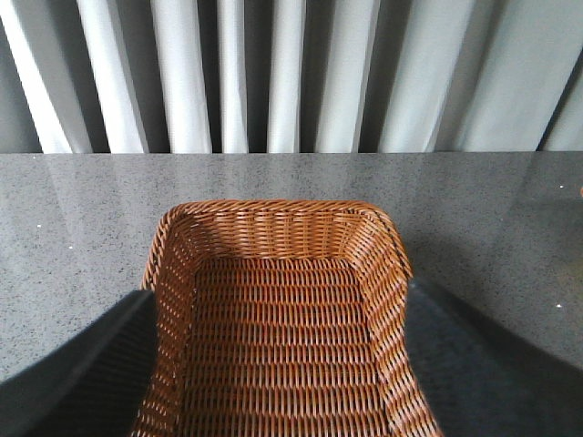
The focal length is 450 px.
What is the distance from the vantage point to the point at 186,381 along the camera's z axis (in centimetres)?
37.8

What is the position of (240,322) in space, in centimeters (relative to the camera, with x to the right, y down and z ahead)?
(-5.0, 11.9, 42.7)

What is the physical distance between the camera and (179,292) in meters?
0.430

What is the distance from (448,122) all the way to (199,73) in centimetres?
38.5

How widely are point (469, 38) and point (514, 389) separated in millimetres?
635

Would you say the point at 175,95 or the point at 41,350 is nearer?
the point at 41,350

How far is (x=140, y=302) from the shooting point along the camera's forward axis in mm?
97

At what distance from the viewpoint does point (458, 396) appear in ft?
0.279

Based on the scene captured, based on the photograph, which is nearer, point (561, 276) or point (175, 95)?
point (561, 276)

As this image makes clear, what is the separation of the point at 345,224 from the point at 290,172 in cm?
18.8

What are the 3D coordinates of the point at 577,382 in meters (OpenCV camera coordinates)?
(0.043, 0.028, 0.067)

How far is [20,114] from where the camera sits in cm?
64.8

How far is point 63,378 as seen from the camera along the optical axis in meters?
0.071

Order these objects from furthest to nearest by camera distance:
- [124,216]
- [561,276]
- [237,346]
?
1. [124,216]
2. [561,276]
3. [237,346]

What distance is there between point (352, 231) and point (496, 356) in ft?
1.381

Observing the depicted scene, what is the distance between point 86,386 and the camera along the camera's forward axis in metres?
0.073

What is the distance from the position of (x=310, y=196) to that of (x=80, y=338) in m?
0.537

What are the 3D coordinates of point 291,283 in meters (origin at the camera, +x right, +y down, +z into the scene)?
(0.000, 0.089, 0.467)

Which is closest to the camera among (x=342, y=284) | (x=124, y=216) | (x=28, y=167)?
(x=342, y=284)

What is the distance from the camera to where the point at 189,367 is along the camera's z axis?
1.279 ft

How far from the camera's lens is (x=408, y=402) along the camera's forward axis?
35.0 centimetres

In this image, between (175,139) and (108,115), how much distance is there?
0.320 ft
